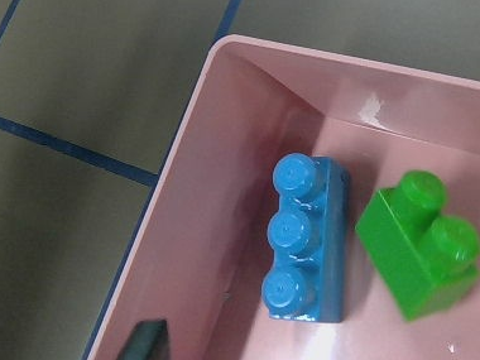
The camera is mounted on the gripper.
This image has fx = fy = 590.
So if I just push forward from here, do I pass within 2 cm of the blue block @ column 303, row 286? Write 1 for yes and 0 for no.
0

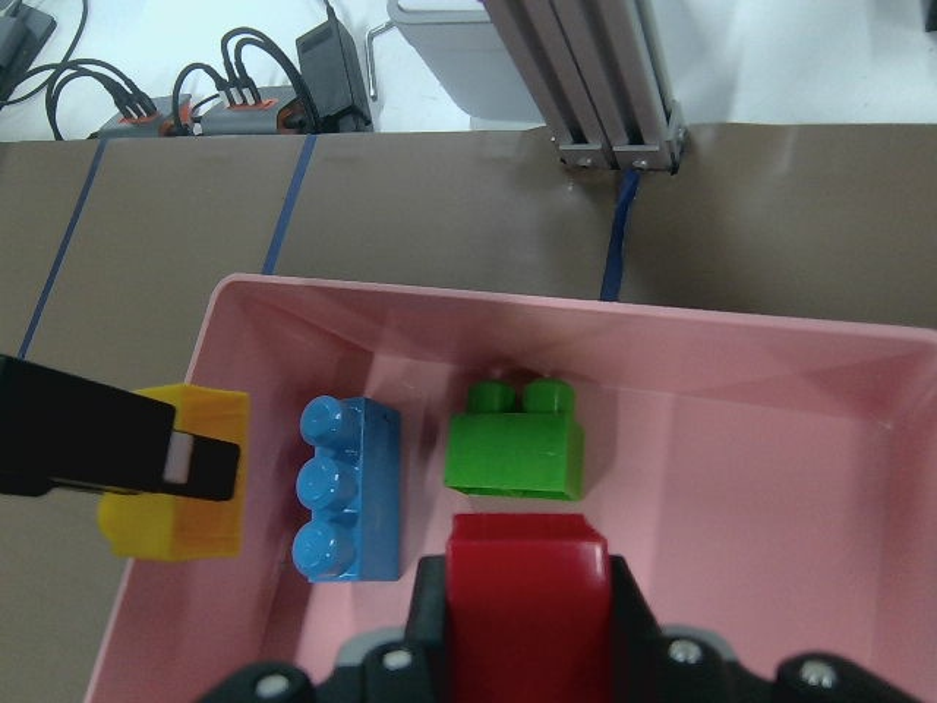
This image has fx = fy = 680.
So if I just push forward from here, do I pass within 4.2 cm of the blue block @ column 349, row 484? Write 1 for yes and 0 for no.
0

